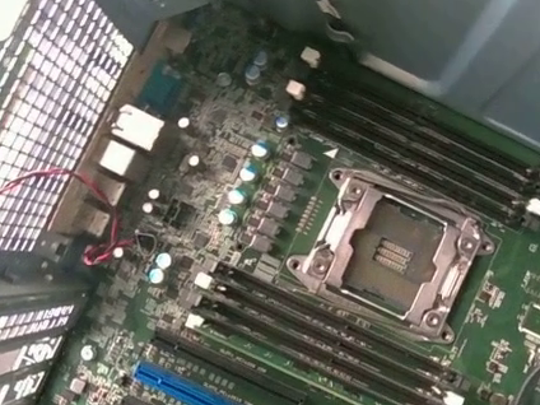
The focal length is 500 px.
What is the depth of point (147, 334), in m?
0.280
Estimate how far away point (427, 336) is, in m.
0.283
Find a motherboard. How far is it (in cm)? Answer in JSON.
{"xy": [350, 251], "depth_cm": 27.7}
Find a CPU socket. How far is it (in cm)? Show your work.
Location: (394, 254)
Edges: (325, 221), (461, 284)
Apparent span = √((461 - 325)² + (284 - 221)²) = 150 px
Actual span ≈ 8.4 cm
Distance from the camera = focal length × actual span / apparent span = 500 × 8.4 / 150 = 28.0 cm
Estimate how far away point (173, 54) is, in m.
0.280
